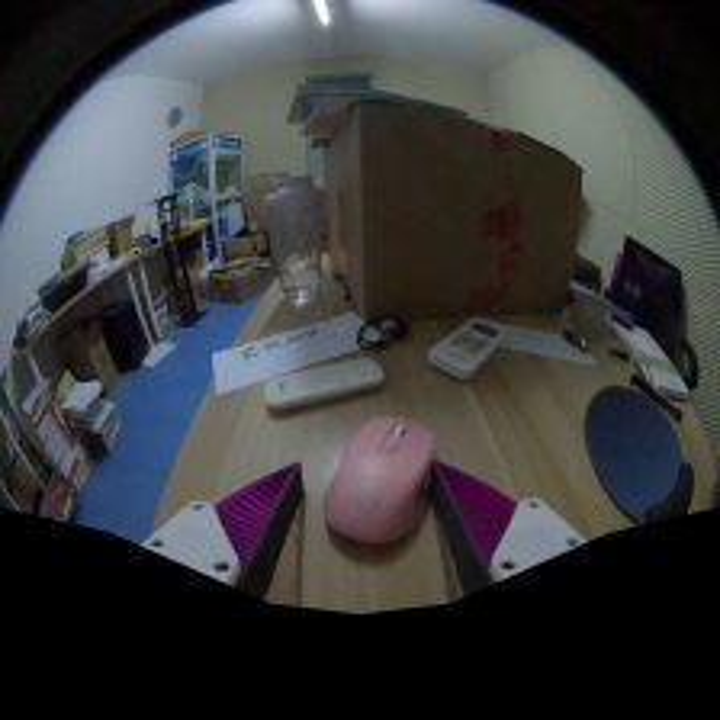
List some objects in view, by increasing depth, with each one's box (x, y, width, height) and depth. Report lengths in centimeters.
1. pink computer mouse: [325, 418, 109, 125], 14.4 cm
2. white remote control: [264, 357, 118, 51], 27.9 cm
3. white calculator: [428, 318, 73, 61], 30.8 cm
4. cardboard box: [325, 100, 257, 218], 31.6 cm
5. white paper sheet: [212, 312, 151, 83], 35.8 cm
6. white paper sheet: [482, 318, 116, 48], 36.3 cm
7. clear plastic bottle: [264, 177, 57, 132], 36.8 cm
8. cardboard box: [209, 257, 64, 45], 226.1 cm
9. cardboard box: [244, 174, 26, 57], 258.9 cm
10. cardboard box: [225, 231, 45, 29], 265.5 cm

